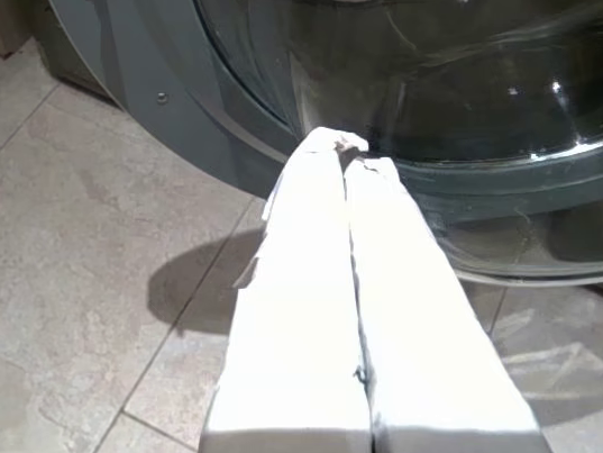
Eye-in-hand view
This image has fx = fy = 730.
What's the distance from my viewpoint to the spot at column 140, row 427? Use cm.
79.7 cm

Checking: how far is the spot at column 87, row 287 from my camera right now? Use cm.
87.6 cm

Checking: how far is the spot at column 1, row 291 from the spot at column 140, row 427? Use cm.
24.2 cm

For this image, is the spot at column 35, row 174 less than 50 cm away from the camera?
no

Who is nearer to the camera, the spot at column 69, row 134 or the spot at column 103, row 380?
the spot at column 103, row 380

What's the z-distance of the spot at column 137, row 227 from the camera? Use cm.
92.0 cm

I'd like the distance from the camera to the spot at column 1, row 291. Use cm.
86.7 cm

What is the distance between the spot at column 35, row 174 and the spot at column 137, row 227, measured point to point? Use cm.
16.1 cm

